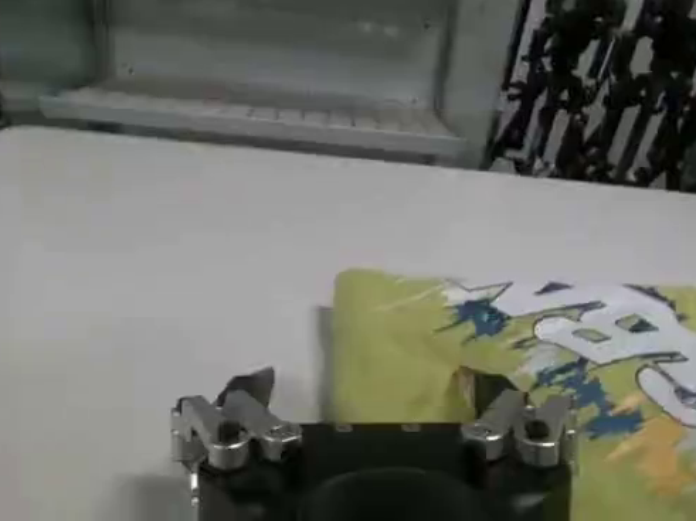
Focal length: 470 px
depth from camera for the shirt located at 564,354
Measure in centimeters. 26.2
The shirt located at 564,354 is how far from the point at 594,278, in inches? 5.4
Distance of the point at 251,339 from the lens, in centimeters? 25.4
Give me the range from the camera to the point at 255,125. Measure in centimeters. 98.0
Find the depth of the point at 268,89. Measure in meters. 1.253
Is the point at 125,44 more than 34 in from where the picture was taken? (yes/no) yes
